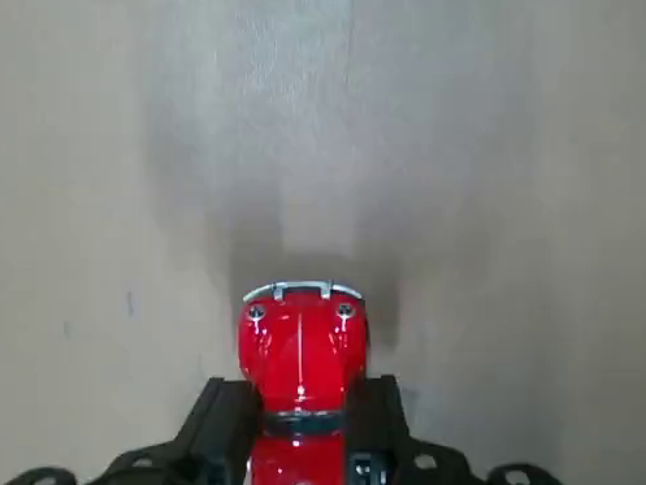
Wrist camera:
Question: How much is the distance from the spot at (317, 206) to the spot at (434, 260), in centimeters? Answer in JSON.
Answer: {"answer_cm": 4.9}

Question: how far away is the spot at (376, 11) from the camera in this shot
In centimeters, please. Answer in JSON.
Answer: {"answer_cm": 18.0}

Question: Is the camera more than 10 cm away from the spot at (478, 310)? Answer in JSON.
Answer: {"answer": true}

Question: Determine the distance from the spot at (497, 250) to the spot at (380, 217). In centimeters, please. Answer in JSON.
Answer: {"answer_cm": 4.6}

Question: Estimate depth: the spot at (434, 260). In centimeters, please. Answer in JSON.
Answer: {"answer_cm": 19.0}

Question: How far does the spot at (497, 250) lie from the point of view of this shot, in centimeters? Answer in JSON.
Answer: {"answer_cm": 18.9}

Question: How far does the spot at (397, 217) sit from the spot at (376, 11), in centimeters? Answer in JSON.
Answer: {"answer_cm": 7.5}

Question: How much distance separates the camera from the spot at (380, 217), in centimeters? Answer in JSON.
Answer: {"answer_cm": 18.9}

